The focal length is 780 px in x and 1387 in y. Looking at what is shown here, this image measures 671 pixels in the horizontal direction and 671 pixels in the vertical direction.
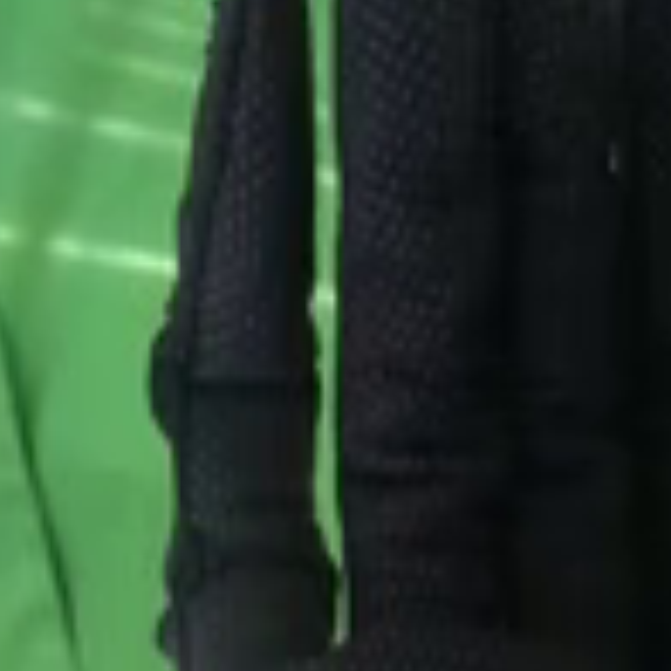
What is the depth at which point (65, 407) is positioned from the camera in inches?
50.75

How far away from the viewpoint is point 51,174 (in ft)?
4.074

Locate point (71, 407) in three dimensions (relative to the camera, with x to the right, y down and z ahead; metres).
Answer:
(-0.404, 0.064, 1.289)

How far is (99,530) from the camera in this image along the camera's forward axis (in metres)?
1.343

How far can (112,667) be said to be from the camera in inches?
55.24

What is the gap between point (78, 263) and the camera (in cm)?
125.1

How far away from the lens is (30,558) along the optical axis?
1345mm

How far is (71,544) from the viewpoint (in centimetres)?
134.4

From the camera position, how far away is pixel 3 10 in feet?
4.032

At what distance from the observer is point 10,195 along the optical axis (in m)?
1.252

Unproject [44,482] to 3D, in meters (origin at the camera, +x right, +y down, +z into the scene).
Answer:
(-0.454, 0.132, 1.316)
